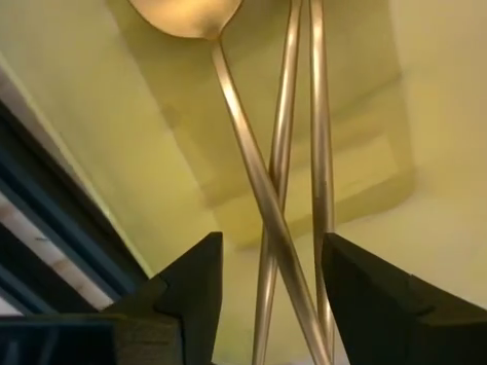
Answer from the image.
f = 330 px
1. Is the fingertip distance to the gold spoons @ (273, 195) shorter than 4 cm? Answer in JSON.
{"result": true}
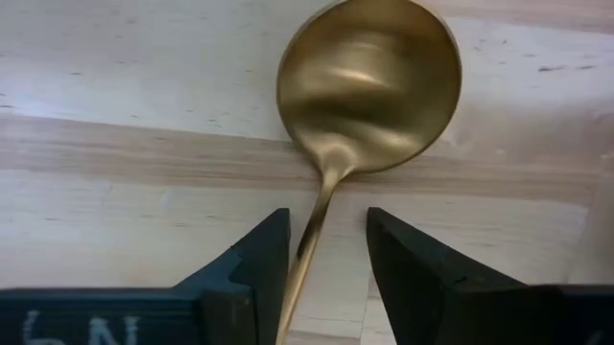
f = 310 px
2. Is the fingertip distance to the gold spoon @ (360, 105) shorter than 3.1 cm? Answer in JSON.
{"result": false}
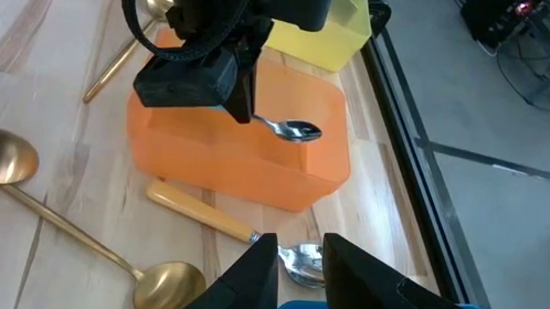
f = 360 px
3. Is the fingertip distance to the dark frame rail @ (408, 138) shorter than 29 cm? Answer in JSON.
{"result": false}
